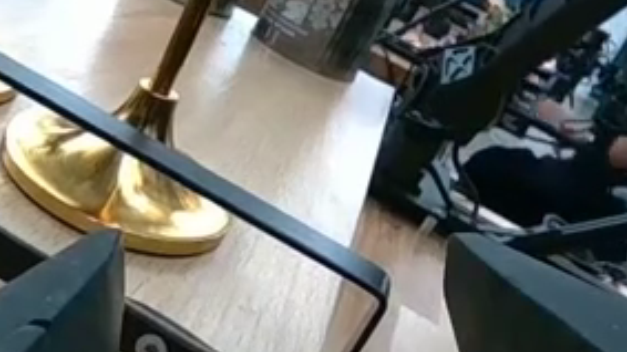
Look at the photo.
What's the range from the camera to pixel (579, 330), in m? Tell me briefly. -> 0.079 m or so.
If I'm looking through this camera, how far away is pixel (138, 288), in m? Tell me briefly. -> The camera is 0.160 m from pixel (138, 288).
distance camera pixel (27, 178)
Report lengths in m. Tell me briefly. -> Around 0.173 m.
